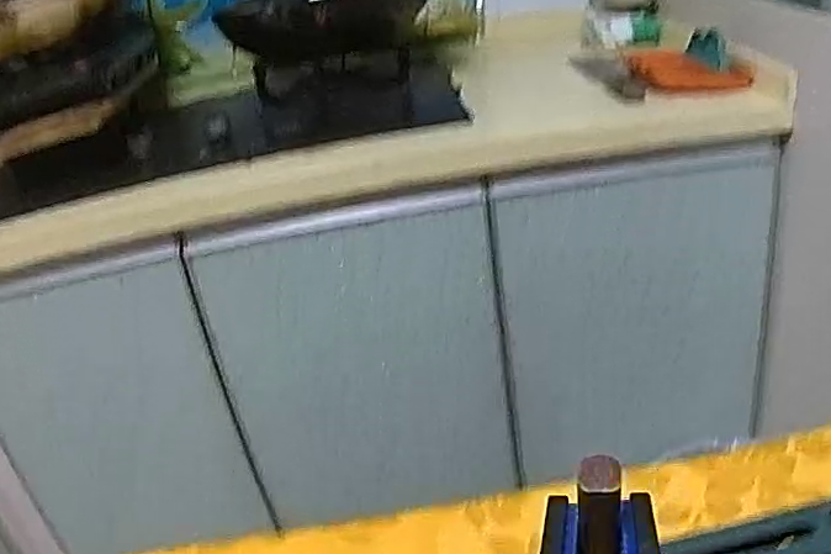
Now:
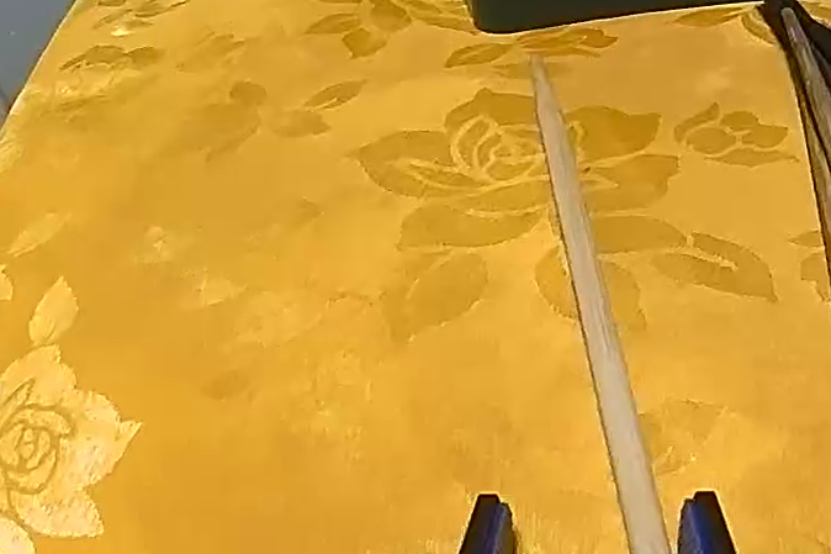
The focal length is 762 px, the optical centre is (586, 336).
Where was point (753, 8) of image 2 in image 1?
out of view
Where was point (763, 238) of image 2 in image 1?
out of view
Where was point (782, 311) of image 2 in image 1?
out of view
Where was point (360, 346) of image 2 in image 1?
out of view
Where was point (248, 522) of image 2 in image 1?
out of view
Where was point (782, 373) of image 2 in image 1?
out of view
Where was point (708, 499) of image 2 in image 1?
out of view
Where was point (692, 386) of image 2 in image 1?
out of view
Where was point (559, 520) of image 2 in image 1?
out of view
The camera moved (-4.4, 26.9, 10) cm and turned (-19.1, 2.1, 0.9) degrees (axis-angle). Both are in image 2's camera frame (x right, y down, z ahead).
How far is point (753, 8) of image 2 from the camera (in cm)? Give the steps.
Match in image 1: out of view, so can't triangulate
Estimated depth ≈ 25.0 cm
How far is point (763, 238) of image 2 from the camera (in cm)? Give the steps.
Match in image 1: out of view, so can't triangulate
Estimated depth ≈ 17.6 cm
